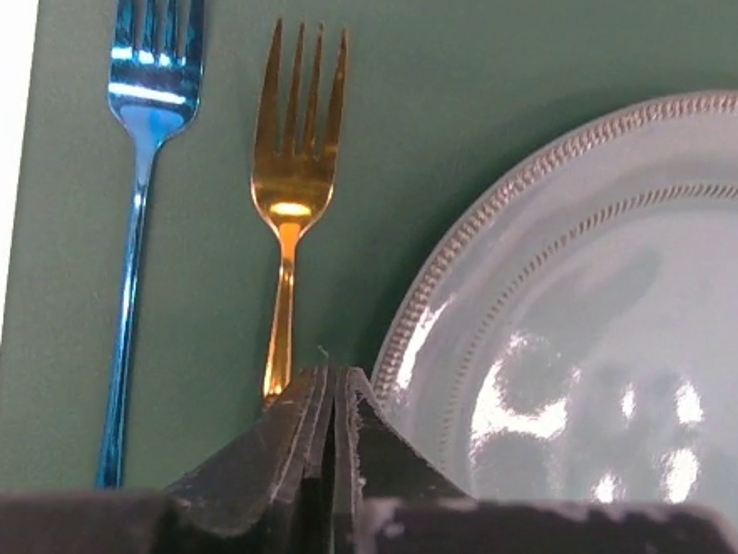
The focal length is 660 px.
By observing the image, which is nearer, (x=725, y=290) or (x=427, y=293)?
(x=427, y=293)

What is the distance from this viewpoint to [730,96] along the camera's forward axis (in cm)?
19.4

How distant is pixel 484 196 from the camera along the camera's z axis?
0.607ft

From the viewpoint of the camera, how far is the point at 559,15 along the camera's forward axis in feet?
0.653

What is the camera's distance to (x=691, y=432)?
0.766ft

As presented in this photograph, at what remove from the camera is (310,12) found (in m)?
0.185

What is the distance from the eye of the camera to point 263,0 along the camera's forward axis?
7.18 inches

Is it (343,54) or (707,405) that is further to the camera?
(707,405)

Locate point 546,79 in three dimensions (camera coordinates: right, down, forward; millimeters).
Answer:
(54, -60, 202)

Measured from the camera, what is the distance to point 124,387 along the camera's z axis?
195mm

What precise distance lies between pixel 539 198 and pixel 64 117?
0.134 meters

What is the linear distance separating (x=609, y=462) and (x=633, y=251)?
76 mm

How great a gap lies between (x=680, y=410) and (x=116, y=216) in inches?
7.81

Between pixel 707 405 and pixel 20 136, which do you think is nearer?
pixel 20 136

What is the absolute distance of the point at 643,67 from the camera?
0.207 meters

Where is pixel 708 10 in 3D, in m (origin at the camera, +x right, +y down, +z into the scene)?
(0.106, -0.083, 0.208)

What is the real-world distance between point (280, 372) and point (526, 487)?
0.312 feet

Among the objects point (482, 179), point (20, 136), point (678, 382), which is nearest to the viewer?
point (20, 136)

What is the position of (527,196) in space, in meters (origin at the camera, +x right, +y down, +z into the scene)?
(0.045, -0.023, 0.188)

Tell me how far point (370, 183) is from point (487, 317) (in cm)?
5.4

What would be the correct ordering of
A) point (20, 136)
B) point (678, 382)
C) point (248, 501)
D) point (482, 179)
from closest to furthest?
point (248, 501), point (20, 136), point (482, 179), point (678, 382)

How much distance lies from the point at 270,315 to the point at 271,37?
0.080 metres

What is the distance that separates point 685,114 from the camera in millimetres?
191
